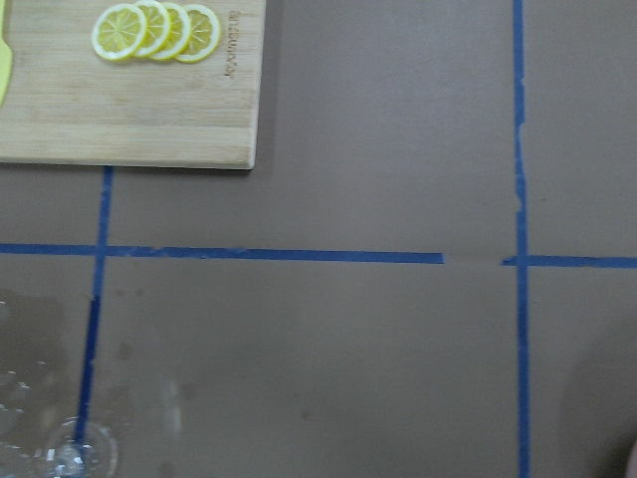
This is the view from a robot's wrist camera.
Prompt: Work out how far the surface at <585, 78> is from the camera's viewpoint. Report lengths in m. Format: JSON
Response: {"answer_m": 0.449}

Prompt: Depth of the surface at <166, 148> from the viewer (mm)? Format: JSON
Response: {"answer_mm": 435}

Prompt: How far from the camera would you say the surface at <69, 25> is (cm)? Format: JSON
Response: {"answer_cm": 45.7}

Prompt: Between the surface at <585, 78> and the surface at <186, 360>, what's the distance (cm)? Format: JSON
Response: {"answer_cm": 46.8}

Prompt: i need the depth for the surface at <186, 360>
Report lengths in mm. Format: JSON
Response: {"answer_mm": 423}

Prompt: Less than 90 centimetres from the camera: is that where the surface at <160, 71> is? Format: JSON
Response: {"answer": true}

